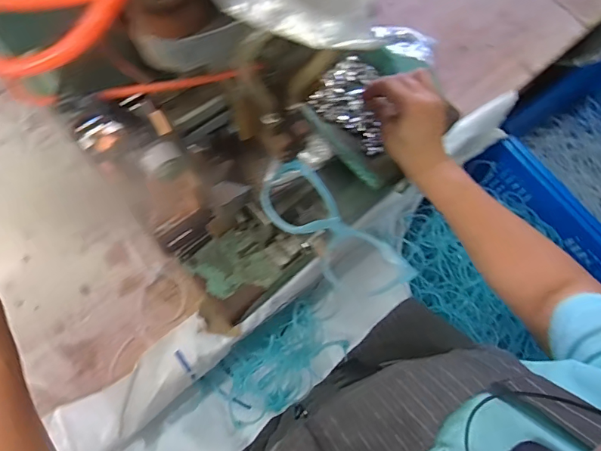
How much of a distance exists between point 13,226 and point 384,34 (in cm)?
53.8

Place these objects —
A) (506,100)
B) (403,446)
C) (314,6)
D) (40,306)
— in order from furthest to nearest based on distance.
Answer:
(506,100) > (40,306) > (403,446) > (314,6)

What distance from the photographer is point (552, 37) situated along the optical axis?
0.686m

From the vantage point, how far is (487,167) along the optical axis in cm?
109.3

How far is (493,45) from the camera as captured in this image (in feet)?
2.162

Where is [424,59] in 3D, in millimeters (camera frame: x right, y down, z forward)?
(159, -213, 578)

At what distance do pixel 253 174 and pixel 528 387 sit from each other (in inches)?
9.82

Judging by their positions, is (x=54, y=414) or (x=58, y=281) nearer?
(x=54, y=414)

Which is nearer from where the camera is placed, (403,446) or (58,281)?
(403,446)

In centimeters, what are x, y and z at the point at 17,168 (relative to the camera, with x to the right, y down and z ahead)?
(-34.5, -6.9, 56.3)

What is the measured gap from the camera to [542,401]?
27.9 cm

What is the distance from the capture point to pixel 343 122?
531 millimetres

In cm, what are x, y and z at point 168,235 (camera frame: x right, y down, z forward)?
(-13.5, 1.0, 46.9)

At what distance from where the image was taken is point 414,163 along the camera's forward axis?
1.538 feet

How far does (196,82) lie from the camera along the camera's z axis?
0.833 ft

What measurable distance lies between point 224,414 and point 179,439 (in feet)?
0.216

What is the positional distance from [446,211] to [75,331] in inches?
16.87

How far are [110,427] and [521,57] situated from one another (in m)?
0.711

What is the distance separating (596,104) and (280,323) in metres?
1.422

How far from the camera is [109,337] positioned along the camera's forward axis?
50.4cm

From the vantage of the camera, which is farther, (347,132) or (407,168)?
(347,132)

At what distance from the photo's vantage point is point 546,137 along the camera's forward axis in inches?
54.59

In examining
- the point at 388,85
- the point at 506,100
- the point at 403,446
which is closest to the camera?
the point at 403,446
